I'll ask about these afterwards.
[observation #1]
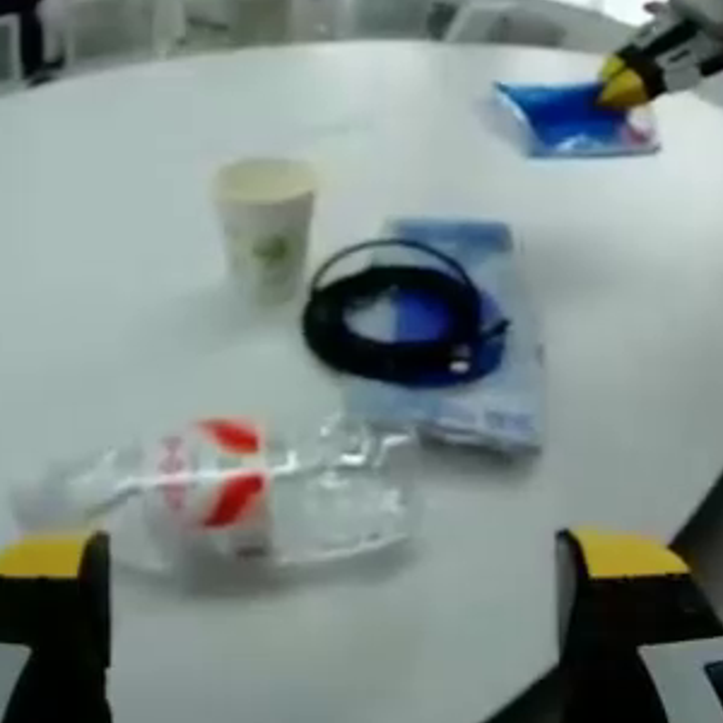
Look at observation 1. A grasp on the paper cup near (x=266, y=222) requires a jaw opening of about 5.8 cm.
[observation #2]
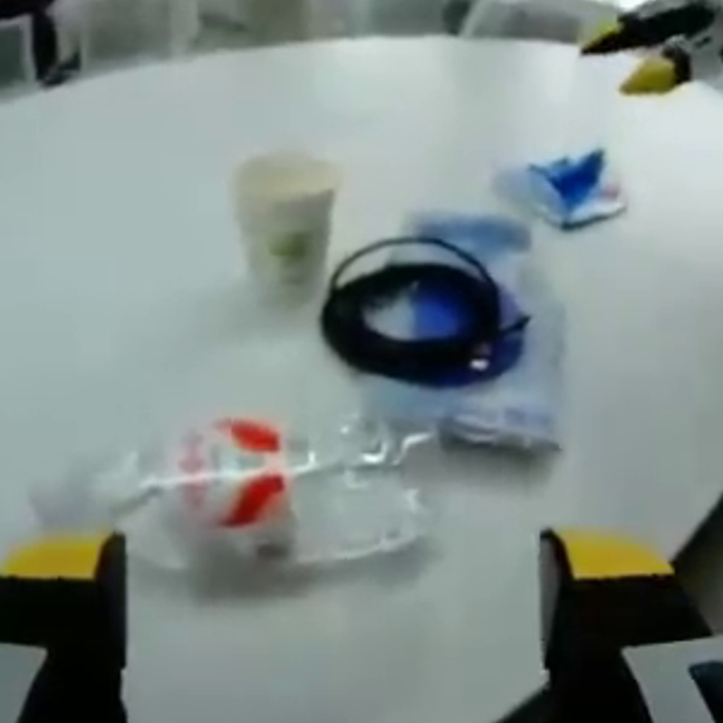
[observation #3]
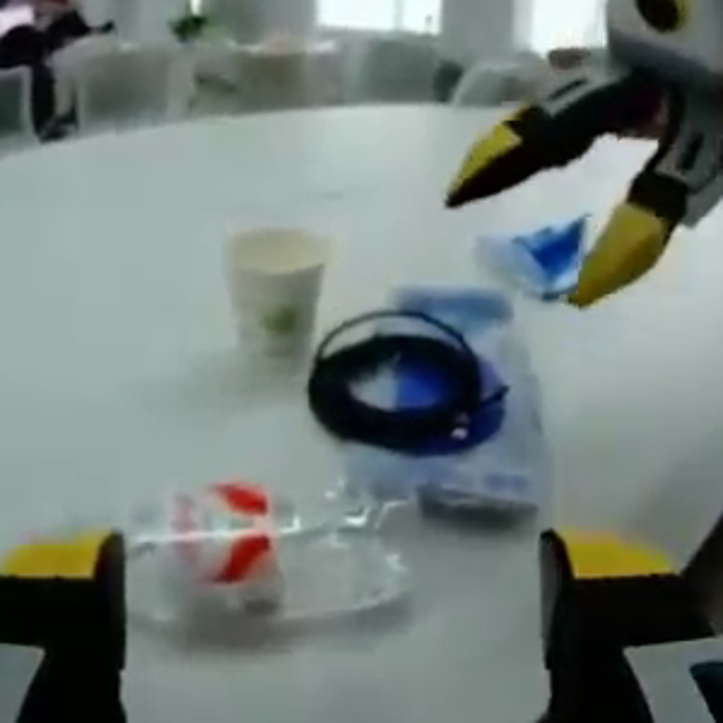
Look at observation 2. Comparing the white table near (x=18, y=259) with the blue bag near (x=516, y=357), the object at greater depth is the white table.
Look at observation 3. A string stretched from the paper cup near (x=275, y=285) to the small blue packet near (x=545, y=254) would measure 31.9 cm.
